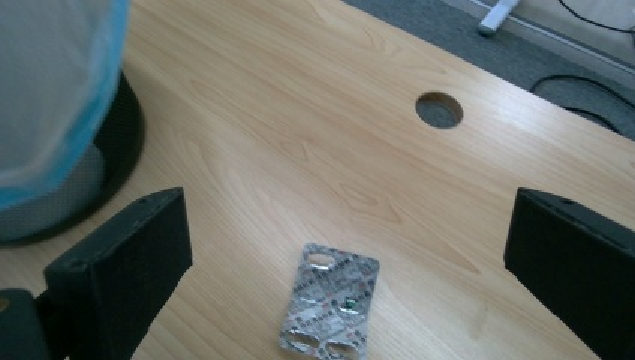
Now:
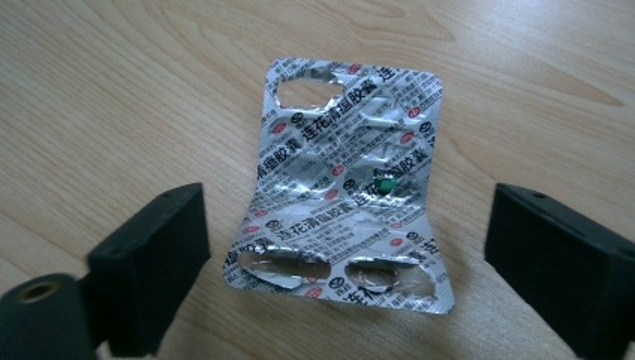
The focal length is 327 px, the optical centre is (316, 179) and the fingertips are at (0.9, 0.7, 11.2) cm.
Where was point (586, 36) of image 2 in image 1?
[471, 228]
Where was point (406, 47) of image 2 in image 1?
[375, 225]
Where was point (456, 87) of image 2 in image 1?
[396, 253]
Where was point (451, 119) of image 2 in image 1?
[390, 270]
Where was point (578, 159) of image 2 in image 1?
[449, 301]
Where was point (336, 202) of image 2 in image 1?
[326, 310]
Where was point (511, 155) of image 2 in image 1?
[415, 293]
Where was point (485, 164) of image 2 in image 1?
[402, 296]
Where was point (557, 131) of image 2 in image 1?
[442, 283]
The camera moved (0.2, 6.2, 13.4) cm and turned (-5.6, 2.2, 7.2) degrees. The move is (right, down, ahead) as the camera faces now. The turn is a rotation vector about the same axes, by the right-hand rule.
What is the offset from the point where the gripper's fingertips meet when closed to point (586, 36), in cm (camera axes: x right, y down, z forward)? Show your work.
Same point in image 1: (471, 228)
Lens distortion: small
Without the rotation = (471, 228) rotated by (5.6, -2.2, -7.2) degrees = (458, 177)
Parallax in y = 177 - 36 = 141 px
Pixels from centre = 177 - 179 = -2 px
Depth = (focal length · move down - pixels from centre · move ahead) / parallax = (327 · 6.2 - (-2) · 13.4) / 141 = (2027.4 - (-26.8)) / 141 = 2054.2 / 141 = 14.6 cm
Right of the camera = (x - centre x) · depth / focal length = (586 - 316) · 14.6 / 327 = 12.1 cm
Down from the camera = (y - centre y) · depth / focal length = (36 - 179) · 14.6 / 327 = -6.4 cm
Offset = (right, down, depth) - fingertips = (12.1, -6.4, 14.6) - (0.9, 0.7, 11.2) = (11.2, -7.1, 3.4) cm
Would closing now pinch that exact spot? no
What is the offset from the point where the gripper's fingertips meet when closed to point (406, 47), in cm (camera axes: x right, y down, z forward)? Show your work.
Same point in image 1: (375, 225)
Lens distortion: small
Without the rotation = (375, 225) rotated by (5.6, -2.2, -7.2) degrees = (365, 186)
Parallax in y = 186 - 47 = 139 px
Pixels from centre = 186 - 179 = 7 px
Depth = (focal length · move down - pixels from centre · move ahead) / parallax = (327 · 6.2 - 7 · 13.4) / 139 = (2027.4 - 93.8) / 139 = 1933.6 / 139 = 13.9 cm
Right of the camera = (x - centre x) · depth / focal length = (406 - 316) · 13.9 / 327 = 3.8 cm
Down from the camera = (y - centre y) · depth / focal length = (47 - 179) · 13.9 / 327 = -5.6 cm
Offset = (right, down, depth) - fingertips = (3.8, -5.6, 13.9) - (0.9, 0.7, 11.2) = (2.9, -6.3, 2.7) cm
Would closing now pinch that exact spot? no
